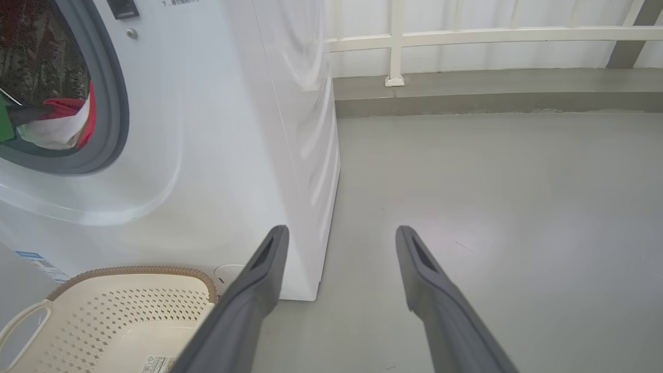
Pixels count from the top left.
- what is distance of the washing machine at pixel (229, 130) to the camera
In centimeters, please. A rough figure will do. Spell it out.
- twenty-seven centimetres
- what is distance of the point at (125, 190) to the camera
In centimeters, please. A rough figure will do. Spell it out.
- thirty-seven centimetres
- what is distance of the point at (489, 109) to the camera
In centimeters, please. A rough figure will do. Spell it out.
- one hundred one centimetres
- what is distance of the point at (340, 276) to the camera
In centimeters, please. A rough figure will do. Spell it out.
- fifty-four centimetres
- what is distance of the point at (511, 80) to the camera
In centimeters, please. A rough figure will do. Spell it out.
- one hundred six centimetres
